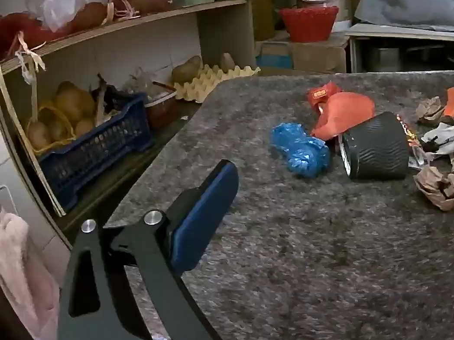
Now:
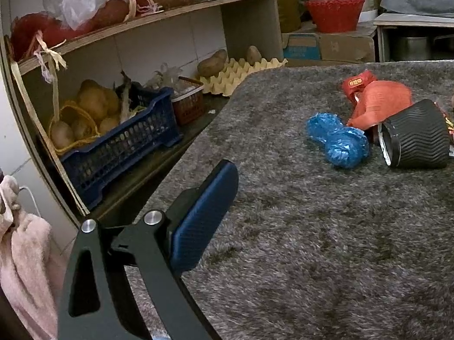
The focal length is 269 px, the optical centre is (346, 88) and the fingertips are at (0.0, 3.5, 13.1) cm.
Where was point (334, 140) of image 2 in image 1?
[294, 150]
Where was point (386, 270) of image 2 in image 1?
[341, 276]
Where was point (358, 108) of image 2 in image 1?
[322, 118]
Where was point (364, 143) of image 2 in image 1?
[325, 153]
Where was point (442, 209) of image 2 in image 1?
[399, 219]
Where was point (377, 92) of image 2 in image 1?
[340, 104]
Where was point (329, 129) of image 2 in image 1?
[291, 139]
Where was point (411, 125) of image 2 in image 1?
[369, 137]
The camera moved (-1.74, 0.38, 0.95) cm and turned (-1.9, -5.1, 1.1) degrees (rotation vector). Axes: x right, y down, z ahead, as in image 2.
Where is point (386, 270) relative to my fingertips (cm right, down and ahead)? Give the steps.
In image 1: (341, 276)
Lens distortion: too large to triangulate
Depth ≈ 17.8 cm
Right of the camera ≈ 3.2 cm
Down from the camera ≈ 14.7 cm
Offset = (right, down, depth) - fingertips = (3.2, 14.7, 17.8) - (0.0, 3.5, 13.1) = (3.2, 11.2, 4.7) cm
Would closing now pinch that exact spot? no
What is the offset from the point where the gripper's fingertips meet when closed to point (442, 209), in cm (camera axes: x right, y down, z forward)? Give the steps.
In image 1: (399, 219)
Lens distortion: too large to triangulate
Depth ≈ 23.3 cm
Right of the camera ≈ 9.4 cm
Down from the camera ≈ 12.0 cm
Offset = (right, down, depth) - fingertips = (9.4, 12.0, 23.3) - (0.0, 3.5, 13.1) = (9.4, 8.5, 10.2) cm
Would closing now pinch that exact spot? no
